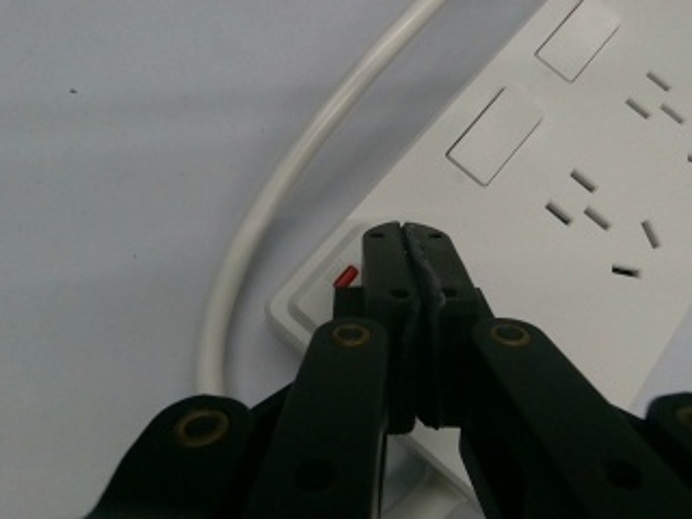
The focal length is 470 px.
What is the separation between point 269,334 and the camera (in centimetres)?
13.3

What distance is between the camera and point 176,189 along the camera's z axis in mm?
140

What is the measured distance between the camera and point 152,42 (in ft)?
0.496

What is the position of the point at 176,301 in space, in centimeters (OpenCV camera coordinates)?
(-4.7, 1.2, 13.3)

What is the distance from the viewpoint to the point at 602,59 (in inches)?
5.30

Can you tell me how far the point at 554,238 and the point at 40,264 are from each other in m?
0.139

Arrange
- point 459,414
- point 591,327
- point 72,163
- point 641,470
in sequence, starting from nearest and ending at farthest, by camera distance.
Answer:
1. point 641,470
2. point 459,414
3. point 591,327
4. point 72,163

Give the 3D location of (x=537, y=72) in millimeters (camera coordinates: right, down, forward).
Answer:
(55, -54, 132)

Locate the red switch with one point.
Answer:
[344, 277]

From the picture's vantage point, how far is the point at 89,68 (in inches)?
5.80

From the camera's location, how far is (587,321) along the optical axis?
0.380ft

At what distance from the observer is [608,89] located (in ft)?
0.434

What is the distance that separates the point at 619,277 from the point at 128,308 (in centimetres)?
13.2

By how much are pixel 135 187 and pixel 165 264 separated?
0.025 metres

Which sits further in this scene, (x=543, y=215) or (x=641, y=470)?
(x=543, y=215)

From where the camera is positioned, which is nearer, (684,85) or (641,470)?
(641,470)

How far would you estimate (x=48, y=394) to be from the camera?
0.409 feet
